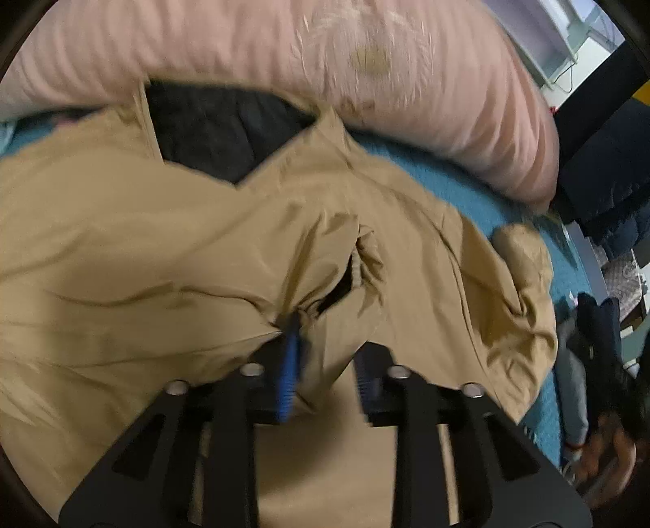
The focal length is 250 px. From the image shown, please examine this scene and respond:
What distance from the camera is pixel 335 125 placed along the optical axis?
18.5 cm

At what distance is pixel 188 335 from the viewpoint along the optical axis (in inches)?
3.91

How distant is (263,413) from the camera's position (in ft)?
0.206

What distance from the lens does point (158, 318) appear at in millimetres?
97

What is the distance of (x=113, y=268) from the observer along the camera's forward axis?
3.61 inches

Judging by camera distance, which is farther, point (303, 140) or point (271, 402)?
point (303, 140)

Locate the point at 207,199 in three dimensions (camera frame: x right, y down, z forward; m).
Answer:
(-0.069, -0.037, 0.133)

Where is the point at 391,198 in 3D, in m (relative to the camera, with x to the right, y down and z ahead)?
(0.054, -0.051, 0.192)

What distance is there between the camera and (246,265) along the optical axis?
0.124 meters

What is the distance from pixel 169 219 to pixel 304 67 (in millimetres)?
141

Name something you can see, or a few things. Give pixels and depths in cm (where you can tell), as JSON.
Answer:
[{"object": "pink quilt", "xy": [365, 68], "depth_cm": 14.7}, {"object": "sleeve cuff", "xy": [361, 260], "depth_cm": 15.2}, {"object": "tan jacket", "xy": [170, 260]}, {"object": "hanging dark coat", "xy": [601, 162]}, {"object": "teal bed cover", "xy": [459, 190], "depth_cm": 26.1}]

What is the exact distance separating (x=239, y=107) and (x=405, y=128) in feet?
0.505

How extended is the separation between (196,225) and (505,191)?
0.416 m

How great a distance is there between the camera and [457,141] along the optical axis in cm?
21.9

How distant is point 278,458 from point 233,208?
136 mm

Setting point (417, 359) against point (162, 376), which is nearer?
point (162, 376)

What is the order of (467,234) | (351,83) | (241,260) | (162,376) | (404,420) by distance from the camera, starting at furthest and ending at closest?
1. (467,234)
2. (351,83)
3. (241,260)
4. (162,376)
5. (404,420)

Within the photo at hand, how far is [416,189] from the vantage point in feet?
0.678
